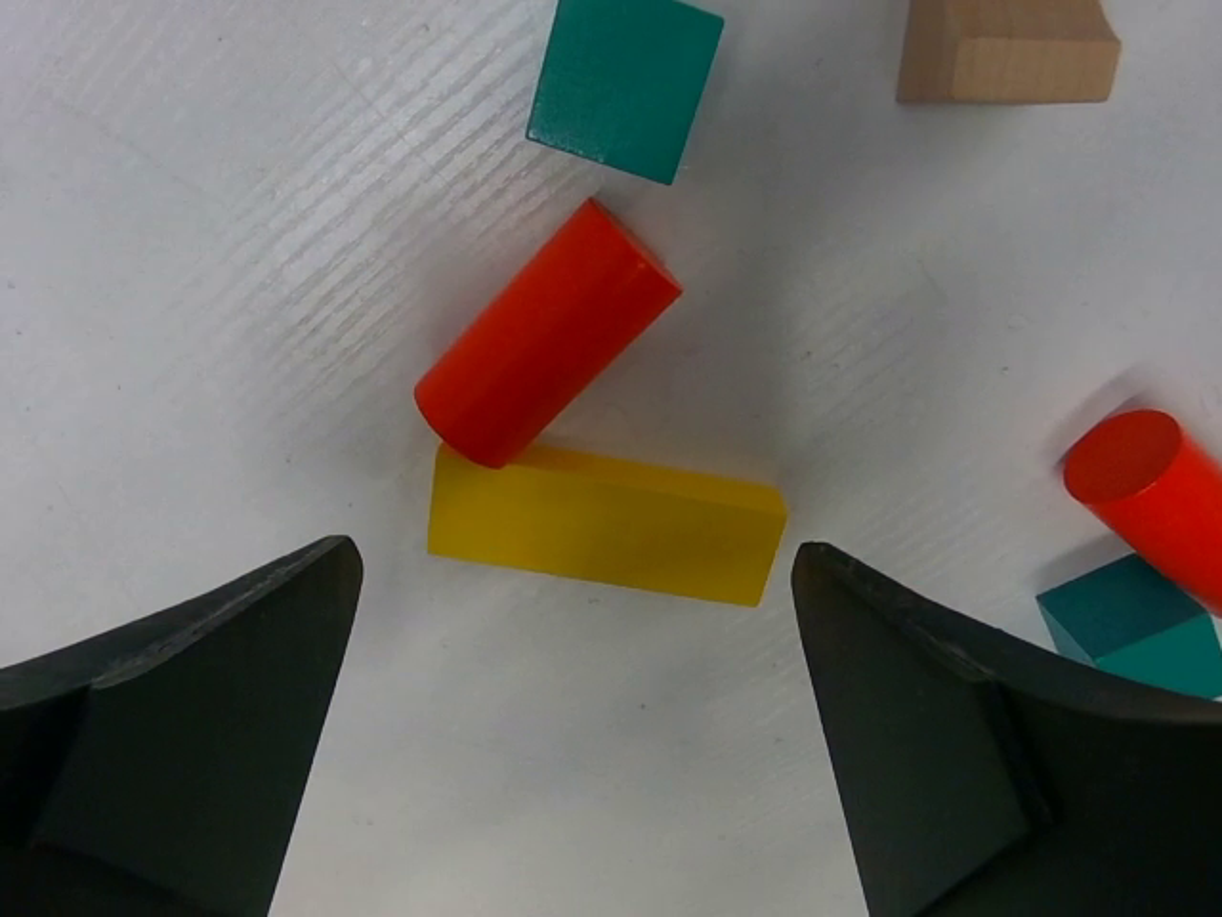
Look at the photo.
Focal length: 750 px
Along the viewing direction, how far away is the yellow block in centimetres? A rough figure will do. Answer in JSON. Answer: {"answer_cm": 16}
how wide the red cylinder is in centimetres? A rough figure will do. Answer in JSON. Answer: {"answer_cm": 2}
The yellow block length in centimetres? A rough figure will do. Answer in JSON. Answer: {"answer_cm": 7}
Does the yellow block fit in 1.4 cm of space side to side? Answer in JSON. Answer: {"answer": false}
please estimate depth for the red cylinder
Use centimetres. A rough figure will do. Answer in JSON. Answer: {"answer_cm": 13}
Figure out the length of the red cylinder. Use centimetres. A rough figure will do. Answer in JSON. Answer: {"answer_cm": 5}
